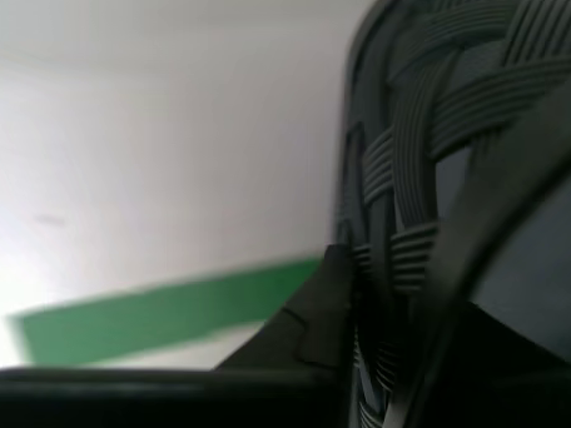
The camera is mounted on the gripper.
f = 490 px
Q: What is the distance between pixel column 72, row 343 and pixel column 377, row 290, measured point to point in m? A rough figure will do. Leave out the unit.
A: 0.10
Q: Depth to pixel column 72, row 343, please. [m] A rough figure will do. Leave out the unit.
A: 0.14
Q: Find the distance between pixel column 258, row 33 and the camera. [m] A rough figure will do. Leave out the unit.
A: 0.12
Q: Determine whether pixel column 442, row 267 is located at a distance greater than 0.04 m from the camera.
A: Yes.
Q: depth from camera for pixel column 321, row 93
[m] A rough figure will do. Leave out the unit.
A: 0.14
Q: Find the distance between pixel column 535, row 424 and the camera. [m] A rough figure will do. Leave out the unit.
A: 0.04
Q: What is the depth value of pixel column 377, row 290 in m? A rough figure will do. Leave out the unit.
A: 0.09
